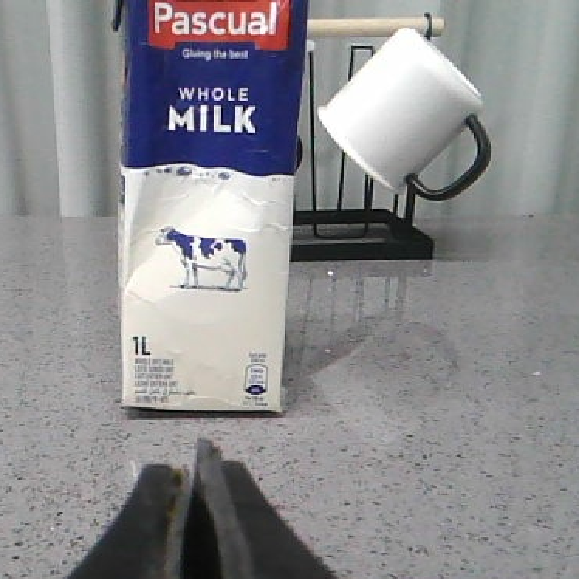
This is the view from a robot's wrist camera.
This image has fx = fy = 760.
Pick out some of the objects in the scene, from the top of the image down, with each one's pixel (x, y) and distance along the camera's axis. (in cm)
1. blue white milk carton: [212, 87]; 30.2 cm
2. white mug: [407, 101]; 53.2 cm
3. black mug rack: [333, 231]; 68.7 cm

